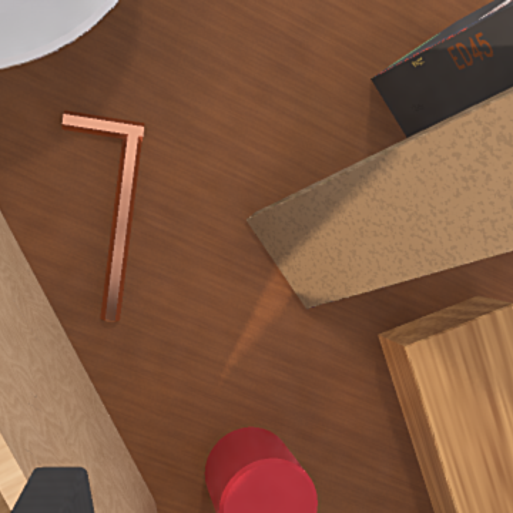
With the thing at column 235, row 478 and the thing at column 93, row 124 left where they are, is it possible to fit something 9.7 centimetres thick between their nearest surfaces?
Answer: No.
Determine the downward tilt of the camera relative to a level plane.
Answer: About 80°.
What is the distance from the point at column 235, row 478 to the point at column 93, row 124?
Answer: About 13.2 centimetres.
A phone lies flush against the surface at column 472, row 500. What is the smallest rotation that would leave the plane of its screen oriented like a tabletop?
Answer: About 0°.
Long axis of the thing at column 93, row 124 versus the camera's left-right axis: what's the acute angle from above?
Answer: About 83°.
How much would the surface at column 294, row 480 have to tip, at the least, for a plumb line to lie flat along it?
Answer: About 89°.
